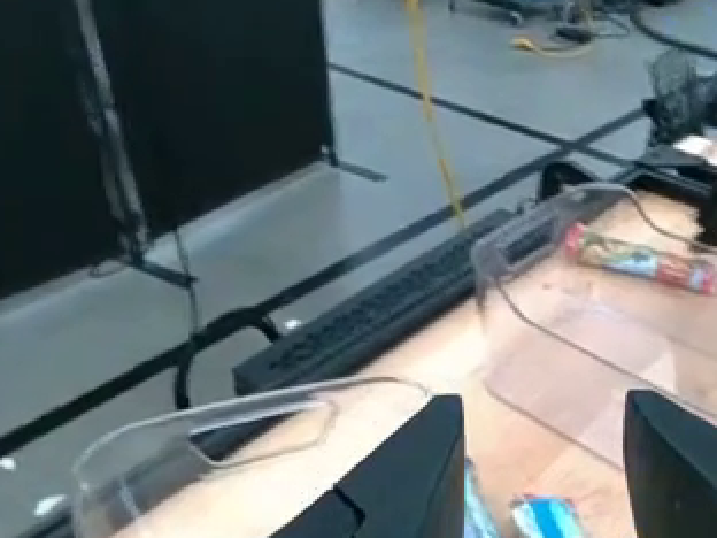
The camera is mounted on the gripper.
Compared with the point at column 260, row 210, is the point at column 67, row 313 closer to the camera?
Answer:
Yep
Of the point at column 564, row 37 and the point at column 159, row 277, which one is farther from the camera?
Answer:
The point at column 564, row 37 is farther.
How far from the camera would you say the point at column 164, row 205 is?
Answer:
7.7 ft.
